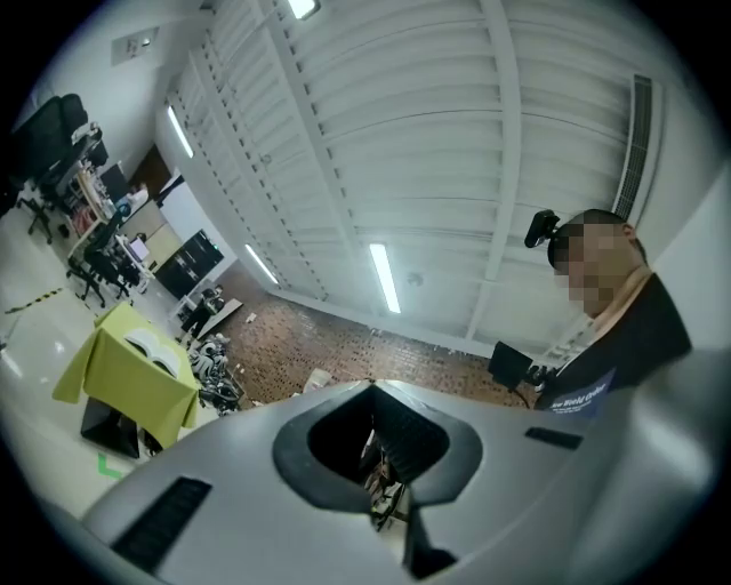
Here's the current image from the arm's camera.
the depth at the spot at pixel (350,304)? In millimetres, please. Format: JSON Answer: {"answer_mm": 3909}
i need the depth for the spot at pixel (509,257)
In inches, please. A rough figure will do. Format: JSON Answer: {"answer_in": 60}
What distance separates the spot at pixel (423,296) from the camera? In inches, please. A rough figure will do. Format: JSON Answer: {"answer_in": 104}
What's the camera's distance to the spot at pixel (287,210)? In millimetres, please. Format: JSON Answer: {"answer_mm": 2521}
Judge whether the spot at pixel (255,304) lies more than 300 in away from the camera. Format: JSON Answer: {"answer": false}
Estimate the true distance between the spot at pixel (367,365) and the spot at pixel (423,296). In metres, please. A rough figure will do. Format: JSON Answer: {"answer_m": 1.44}
